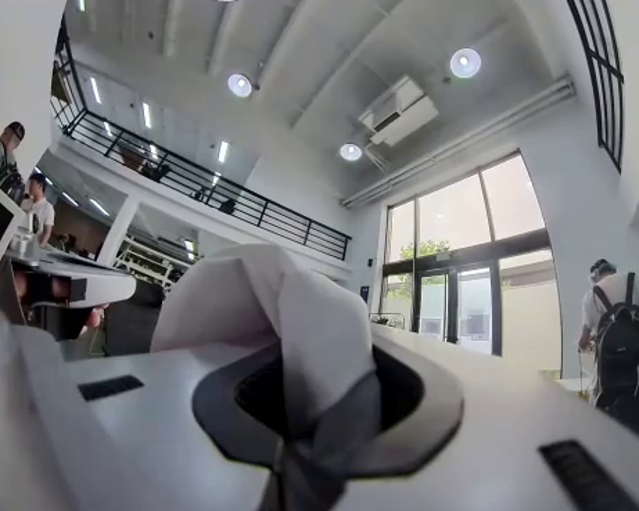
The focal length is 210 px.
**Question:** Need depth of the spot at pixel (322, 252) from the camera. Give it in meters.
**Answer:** 5.174 m

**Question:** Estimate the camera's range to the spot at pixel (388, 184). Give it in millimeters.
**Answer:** 4653 mm

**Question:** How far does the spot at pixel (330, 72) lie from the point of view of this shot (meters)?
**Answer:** 3.498 m

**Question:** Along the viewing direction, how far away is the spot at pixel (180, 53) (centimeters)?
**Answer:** 340.0 cm

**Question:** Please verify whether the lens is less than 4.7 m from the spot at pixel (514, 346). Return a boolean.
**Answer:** True

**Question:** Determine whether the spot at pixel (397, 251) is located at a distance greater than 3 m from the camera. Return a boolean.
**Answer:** True

